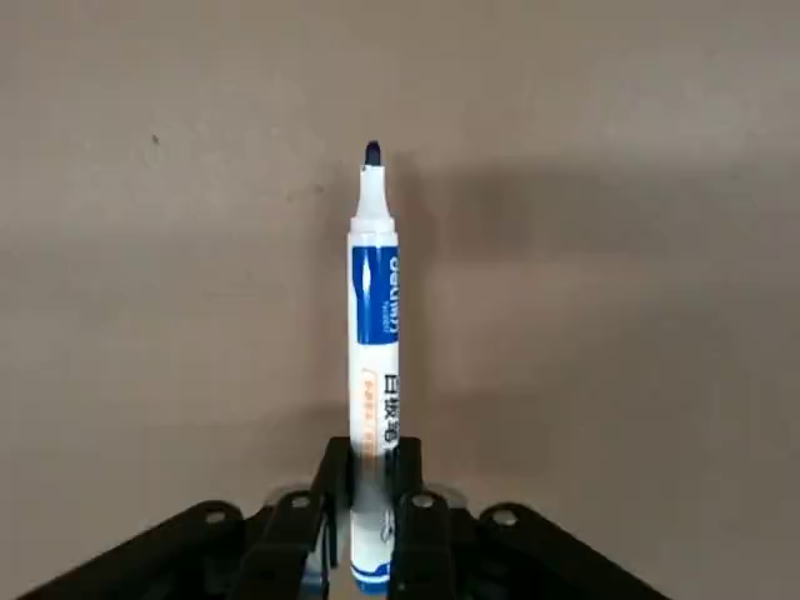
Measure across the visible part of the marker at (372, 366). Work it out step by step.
True size: about 1.5 cm
Edge pixels: (347, 367), (397, 366)
Size in the image = sqrt((397 - 347)^2 + (367 - 366)^2) = 50 px
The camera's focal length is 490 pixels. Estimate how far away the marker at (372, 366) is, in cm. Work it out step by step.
Distance = focal length * true size / size in the image = 490 * 1.5 / 50 = 14.7 cm
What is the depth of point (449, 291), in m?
0.171
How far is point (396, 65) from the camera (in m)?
0.156
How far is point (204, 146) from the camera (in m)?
0.162
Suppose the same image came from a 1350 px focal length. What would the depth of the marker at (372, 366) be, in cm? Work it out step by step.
Distance = focal length * true size / size in the image = 1350 * 1.5 / 50 = 40.5 cm
